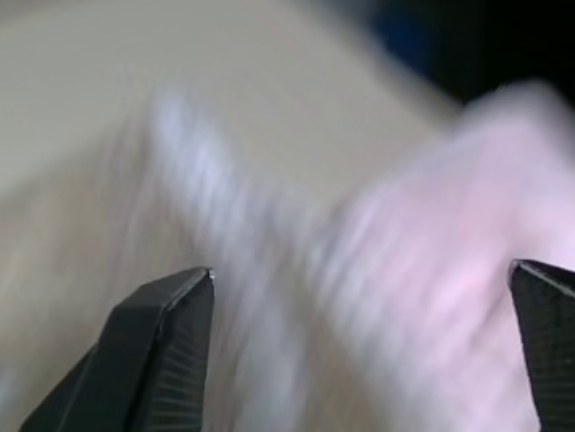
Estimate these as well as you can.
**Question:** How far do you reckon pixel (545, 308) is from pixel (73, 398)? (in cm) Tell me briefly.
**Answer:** Somewhere around 6.6cm.

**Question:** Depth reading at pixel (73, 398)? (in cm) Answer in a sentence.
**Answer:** I'd estimate 6.8cm.

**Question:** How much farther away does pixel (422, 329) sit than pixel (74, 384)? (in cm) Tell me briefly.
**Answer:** Roughly 10.6cm farther from the camera.

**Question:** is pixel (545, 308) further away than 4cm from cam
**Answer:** Yes

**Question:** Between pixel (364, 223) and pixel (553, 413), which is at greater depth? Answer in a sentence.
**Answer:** Pixel (364, 223) lies farther out.

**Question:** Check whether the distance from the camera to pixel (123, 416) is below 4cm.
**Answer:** No

